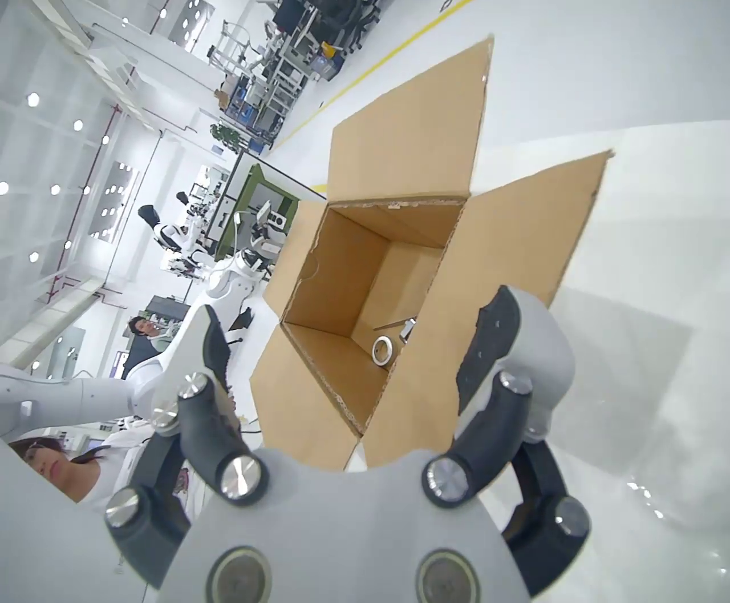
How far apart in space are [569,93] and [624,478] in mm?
1367

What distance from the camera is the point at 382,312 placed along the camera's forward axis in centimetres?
51.5

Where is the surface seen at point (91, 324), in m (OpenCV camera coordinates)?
(-5.131, 0.696, 5.138)

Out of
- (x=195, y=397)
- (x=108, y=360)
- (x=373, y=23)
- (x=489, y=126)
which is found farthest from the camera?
(x=108, y=360)

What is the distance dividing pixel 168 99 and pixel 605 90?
7614 mm

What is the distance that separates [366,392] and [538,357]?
288mm

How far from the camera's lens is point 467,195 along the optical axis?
221 mm

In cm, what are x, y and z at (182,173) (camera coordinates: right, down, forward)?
(-378.6, -257.7, 594.3)

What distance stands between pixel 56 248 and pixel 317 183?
5.86 m

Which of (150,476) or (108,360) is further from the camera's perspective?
(108,360)

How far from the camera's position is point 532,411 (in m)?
0.07

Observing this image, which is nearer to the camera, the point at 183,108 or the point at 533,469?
the point at 533,469

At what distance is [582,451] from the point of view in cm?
23.0

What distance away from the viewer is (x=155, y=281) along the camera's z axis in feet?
18.65

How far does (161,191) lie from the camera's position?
575.1cm

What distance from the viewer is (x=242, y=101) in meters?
5.20

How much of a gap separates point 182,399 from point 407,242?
0.46 meters

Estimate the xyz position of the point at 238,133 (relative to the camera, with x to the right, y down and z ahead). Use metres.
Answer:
(-2.426, -3.300, 5.669)

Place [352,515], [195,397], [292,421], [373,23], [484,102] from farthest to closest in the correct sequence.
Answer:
[373,23] > [292,421] > [484,102] > [195,397] > [352,515]

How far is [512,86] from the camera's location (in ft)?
4.07

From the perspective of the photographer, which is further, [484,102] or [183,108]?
[183,108]

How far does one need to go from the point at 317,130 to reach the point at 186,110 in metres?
4.06

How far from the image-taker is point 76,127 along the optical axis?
4738mm
